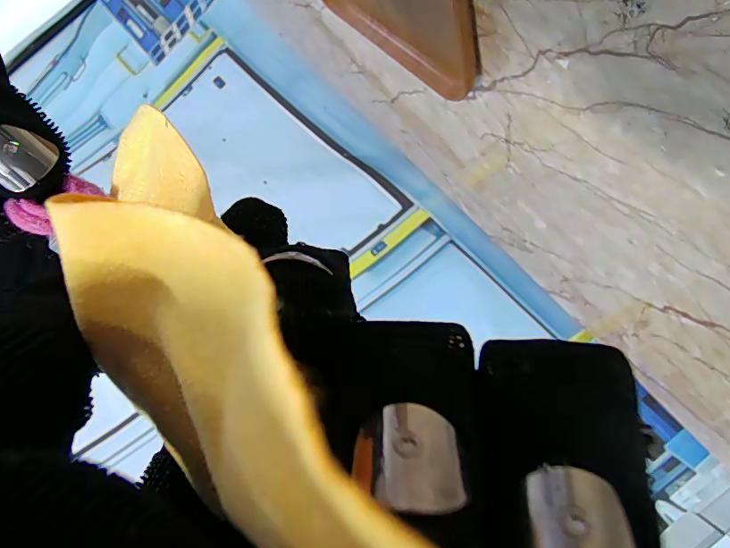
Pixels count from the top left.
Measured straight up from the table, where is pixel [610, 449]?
5.2 inches
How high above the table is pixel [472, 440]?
5.8 inches
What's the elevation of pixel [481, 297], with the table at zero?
1.9 inches
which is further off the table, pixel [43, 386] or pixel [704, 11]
Pixel [43, 386]
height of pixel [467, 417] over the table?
5.7 inches
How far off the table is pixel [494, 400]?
5.5 inches
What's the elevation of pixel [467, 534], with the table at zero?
6.0 inches
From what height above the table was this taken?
5.8 inches
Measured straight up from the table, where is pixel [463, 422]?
5.7 inches
